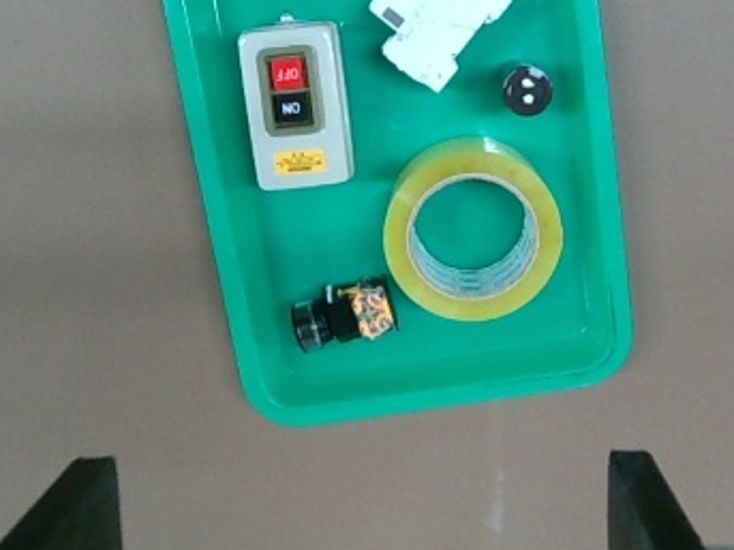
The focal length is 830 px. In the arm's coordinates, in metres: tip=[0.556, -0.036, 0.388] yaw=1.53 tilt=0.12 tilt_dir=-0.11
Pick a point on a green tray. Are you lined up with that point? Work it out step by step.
Green tray: at (202, 170)
Spot straight below the gripper: (408, 125)
Error right in the image ≈ -0.130 m
Error up in the image ≈ -0.020 m
Image right, in the arm's axes = (cos(yaw), sin(yaw)) = (cos(1.53), sin(1.53)) = (0.041, 0.999)
Image up, in the arm's axes = (-sin(yaw), cos(yaw)) = (-0.999, 0.041)
Move = error right × image right + error up × image up = -0.130 × (0.041, 0.999) + (-0.020) × (-0.999, 0.041) = (0.015, -0.131) m
New position = tip + move = (0.556, -0.036) + (0.015, -0.131) = (0.571, -0.167) m
Length of the move = √(0.015² + (-0.131)²) = 0.132 m
Lined up (within 0.02 m)? 0.132 ≥ 0.02, so no
